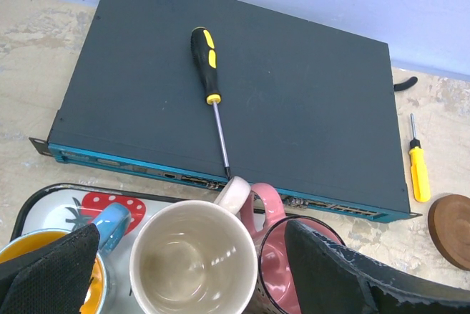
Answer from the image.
> Horizontally, relative to the blue-handled cup located at column 113, row 220, is the pink cup located at column 273, row 302 left or right in the picture?
a. right
b. left
a
> Down or up: in the picture, where is the pink cup located at column 273, row 302 compared with the blue-handled cup located at column 113, row 220?
a. up
b. down
b
> Would going 10 centimeters forward take the gripper's fingertips beyond the blue-handled cup located at column 113, row 220?
a. Yes
b. No
a
